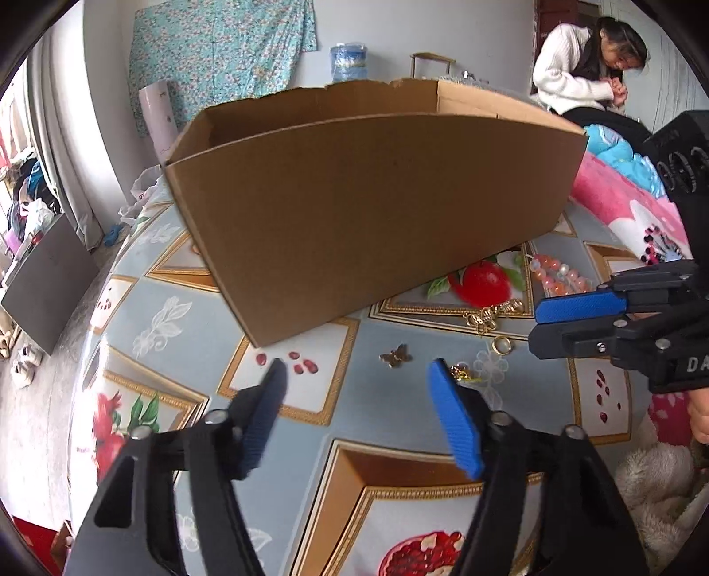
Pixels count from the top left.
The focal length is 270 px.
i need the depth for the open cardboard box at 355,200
About 10.5 cm.
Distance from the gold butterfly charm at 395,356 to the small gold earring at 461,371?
Straight line: 3.8 cm.
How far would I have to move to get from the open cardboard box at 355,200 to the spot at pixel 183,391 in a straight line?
Close to 14.2 cm.
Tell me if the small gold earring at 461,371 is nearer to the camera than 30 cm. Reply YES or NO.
YES
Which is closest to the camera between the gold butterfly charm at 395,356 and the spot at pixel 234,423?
The spot at pixel 234,423, I think.
